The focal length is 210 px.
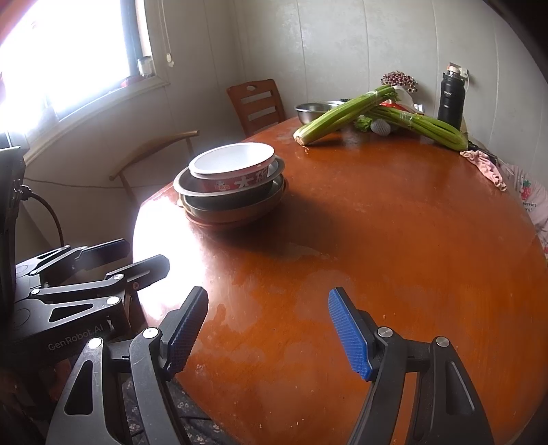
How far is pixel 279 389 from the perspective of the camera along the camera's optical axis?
0.137 m

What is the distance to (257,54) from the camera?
104.9 cm

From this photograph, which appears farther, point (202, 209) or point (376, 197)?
point (376, 197)

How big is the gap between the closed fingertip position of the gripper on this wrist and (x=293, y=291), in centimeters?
8.2

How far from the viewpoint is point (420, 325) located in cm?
15.4

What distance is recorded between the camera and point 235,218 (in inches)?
9.32

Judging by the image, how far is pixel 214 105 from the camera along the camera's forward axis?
1.135 metres

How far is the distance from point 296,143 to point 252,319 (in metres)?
0.440

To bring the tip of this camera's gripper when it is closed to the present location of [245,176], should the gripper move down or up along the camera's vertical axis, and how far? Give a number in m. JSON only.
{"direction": "up", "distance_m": 0.097}

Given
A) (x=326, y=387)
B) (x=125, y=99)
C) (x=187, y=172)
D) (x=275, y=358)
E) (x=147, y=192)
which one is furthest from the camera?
(x=147, y=192)

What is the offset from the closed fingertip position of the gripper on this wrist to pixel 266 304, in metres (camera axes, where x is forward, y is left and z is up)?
(0.069, 0.004, -0.032)

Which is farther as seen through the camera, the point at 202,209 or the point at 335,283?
the point at 202,209

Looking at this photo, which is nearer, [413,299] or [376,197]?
[413,299]

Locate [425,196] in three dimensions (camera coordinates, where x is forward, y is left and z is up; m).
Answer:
(0.293, -0.273, 0.066)

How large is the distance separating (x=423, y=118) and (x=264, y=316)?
69.2 cm

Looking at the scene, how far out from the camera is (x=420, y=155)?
0.415 meters

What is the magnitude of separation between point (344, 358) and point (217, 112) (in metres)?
1.426

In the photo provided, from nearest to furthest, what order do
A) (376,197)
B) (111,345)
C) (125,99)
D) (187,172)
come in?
(111,345), (187,172), (376,197), (125,99)

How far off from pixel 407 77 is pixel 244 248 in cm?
110.9

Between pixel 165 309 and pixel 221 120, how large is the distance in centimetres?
135.0

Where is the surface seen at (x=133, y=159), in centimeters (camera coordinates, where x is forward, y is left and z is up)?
(80.4, 65.0, 35.4)

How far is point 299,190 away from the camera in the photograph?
13.10 inches

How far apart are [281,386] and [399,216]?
0.265m

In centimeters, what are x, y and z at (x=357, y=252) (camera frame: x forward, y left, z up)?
(23.0, -10.2, -2.2)

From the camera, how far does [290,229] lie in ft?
0.886

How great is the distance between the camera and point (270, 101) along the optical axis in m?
1.172

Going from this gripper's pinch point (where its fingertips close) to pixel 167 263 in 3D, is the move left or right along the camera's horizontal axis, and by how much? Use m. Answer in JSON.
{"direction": "left", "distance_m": 0.079}
